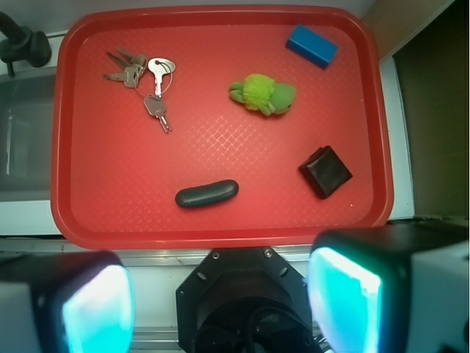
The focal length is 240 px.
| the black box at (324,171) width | 44 mm |
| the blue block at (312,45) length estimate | 58 mm |
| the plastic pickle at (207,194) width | 22 mm |
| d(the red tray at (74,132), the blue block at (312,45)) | 304 mm |
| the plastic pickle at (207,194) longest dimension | 70 mm |
